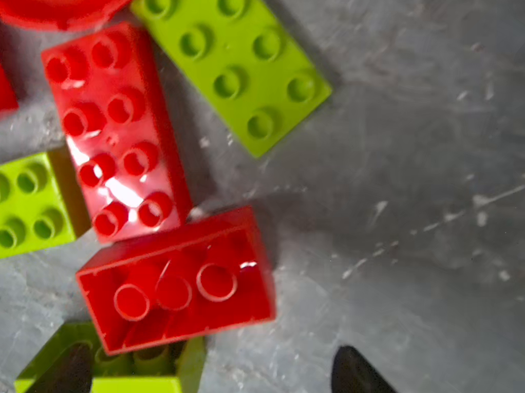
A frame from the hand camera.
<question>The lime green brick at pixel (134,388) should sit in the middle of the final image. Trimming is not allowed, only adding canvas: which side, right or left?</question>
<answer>left</answer>
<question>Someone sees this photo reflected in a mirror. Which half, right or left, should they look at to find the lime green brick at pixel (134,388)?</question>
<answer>right</answer>
